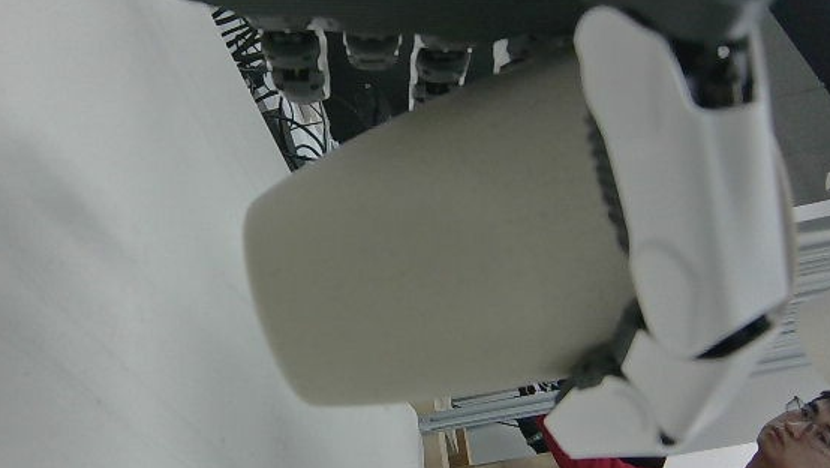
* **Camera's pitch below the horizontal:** 5°
